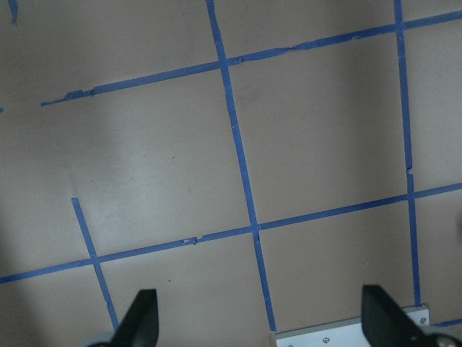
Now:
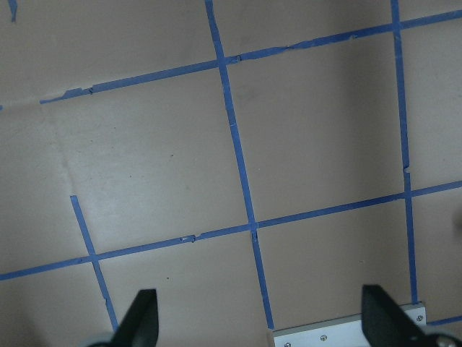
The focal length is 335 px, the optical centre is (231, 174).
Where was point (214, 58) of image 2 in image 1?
[216, 59]
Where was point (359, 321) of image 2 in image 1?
[360, 322]
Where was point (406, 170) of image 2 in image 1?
[409, 172]
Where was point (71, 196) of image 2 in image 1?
[72, 199]
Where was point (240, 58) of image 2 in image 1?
[242, 60]
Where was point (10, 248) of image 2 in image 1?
[11, 250]
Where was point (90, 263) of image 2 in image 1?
[91, 265]
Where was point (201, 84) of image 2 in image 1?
[202, 85]
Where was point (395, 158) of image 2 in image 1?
[398, 160]
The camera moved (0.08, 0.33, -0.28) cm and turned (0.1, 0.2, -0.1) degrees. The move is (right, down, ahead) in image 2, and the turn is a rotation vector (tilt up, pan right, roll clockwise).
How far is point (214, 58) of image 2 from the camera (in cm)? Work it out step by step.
Same point in image 1: (216, 59)
Lens distortion: small
Without the rotation = (216, 59) rotated by (-0.1, -0.2, 0.1) degrees = (215, 60)
Disparity in y = 60 − 58 = 2 px, too small to triangulate
Estimated depth ≈ 44.2 cm
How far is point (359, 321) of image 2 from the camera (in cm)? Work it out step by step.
Same point in image 1: (360, 322)
Lens distortion: small
Without the rotation = (360, 322) rotated by (-0.1, -0.2, 0.1) degrees = (358, 323)
Disparity in y = 323 − 321 = 2 px, too small to triangulate
Estimated depth ≈ 54.8 cm
